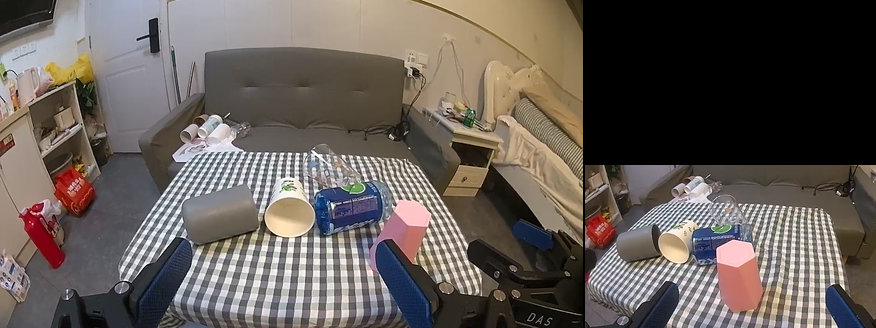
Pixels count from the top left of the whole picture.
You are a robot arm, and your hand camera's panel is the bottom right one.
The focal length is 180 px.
Query: What would you say the width of the pink cup at pixel 738,275 is, in centimetres? Answer in JSON.
Result: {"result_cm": 5.4}
Query: The checked tabletop at pixel 799,247 and the pink cup at pixel 738,275: distance, in centimetres? Answer in JSON.
Result: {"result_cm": 19.4}
Query: Of the pink cup at pixel 738,275 and the checked tabletop at pixel 799,247, which one is farther from the camera? Answer in JSON.
Result: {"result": "checked tabletop"}
